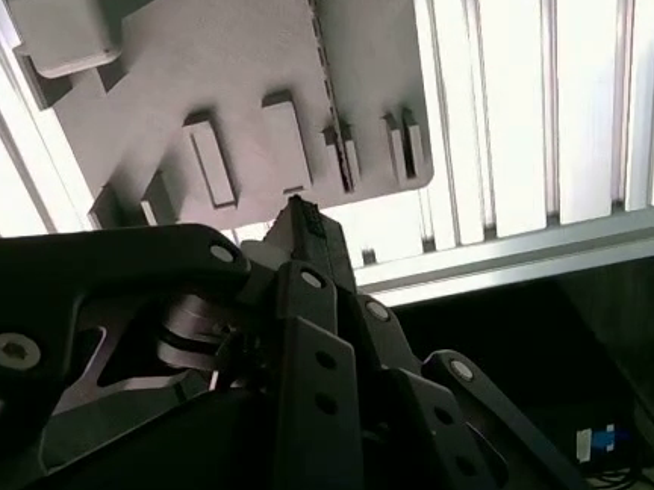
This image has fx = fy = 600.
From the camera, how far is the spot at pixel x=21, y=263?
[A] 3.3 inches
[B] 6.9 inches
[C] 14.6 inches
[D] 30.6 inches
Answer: A
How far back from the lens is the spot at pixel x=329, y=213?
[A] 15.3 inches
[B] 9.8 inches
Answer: A
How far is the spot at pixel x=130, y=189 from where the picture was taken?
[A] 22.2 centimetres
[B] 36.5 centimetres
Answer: B
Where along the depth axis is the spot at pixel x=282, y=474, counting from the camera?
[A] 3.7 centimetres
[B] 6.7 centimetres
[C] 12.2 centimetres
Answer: B
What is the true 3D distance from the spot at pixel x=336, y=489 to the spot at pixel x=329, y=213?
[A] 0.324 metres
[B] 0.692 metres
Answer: A
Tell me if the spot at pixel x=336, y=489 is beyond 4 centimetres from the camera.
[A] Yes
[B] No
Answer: A
